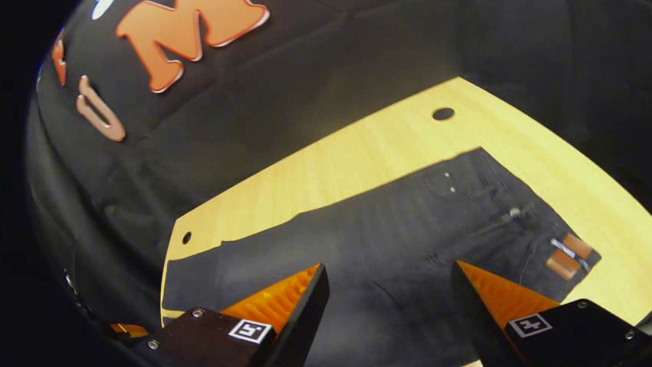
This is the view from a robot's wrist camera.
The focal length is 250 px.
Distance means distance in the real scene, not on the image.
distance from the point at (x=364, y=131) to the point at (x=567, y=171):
46.8 centimetres
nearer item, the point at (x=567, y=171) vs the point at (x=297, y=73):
the point at (x=567, y=171)
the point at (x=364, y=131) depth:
59.4 centimetres
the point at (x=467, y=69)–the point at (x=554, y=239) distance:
56.2 centimetres
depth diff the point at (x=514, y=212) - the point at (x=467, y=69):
-25.7 centimetres
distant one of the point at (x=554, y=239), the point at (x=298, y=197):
the point at (x=298, y=197)
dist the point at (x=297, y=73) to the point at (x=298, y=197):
31.8 centimetres
